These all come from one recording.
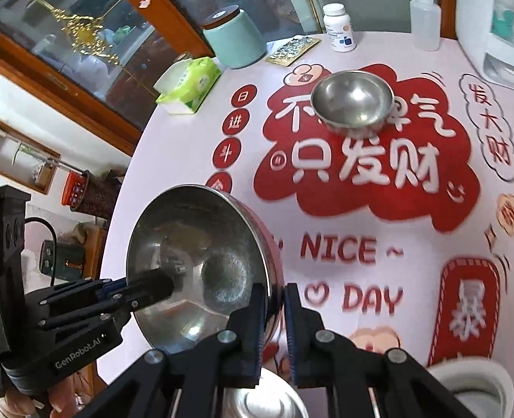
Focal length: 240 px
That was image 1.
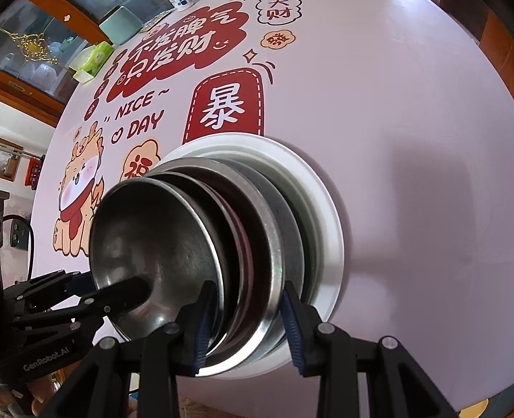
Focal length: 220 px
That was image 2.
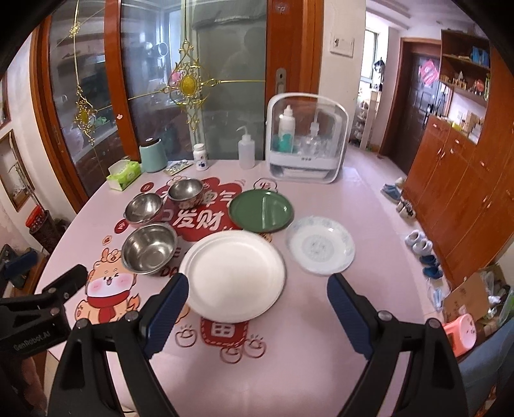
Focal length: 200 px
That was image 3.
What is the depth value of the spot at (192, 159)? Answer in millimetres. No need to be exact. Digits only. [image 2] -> 141
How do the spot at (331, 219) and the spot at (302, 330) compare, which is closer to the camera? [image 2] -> spot at (302, 330)
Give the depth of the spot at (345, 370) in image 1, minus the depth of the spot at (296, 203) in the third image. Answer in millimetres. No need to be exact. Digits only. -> -538
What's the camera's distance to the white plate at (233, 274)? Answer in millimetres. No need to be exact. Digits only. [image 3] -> 419
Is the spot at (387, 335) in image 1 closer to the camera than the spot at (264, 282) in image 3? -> Yes.
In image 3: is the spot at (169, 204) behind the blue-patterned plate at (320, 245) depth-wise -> Yes.
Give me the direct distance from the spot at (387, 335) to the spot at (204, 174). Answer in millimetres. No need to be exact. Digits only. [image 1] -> 366
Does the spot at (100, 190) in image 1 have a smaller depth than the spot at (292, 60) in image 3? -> No.
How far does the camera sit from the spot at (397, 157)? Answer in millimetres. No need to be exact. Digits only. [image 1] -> 270
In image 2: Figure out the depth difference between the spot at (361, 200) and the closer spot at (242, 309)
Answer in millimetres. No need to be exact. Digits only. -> 64
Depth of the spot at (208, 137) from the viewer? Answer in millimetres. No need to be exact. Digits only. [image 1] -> 431
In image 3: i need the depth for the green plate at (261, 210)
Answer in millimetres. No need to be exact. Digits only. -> 561
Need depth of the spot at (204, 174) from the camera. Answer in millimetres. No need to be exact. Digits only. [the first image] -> 401
